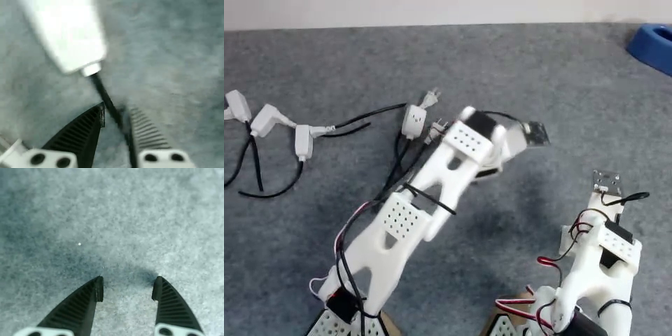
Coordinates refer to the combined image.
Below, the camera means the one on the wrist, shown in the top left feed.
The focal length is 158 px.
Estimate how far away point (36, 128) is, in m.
0.123
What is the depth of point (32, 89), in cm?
11.1
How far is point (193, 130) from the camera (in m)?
0.115
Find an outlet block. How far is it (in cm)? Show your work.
Location: (66, 38)
Edge pixels: (41, 42), (99, 20)
Span in the image = sqrt((99 - 41)^2 + (42 - 20)^2) = 62 px
Physical span: about 4.0 cm
Distance = focal length * physical span / span in the image = 158 * 4.0 / 62 = 10.2 cm
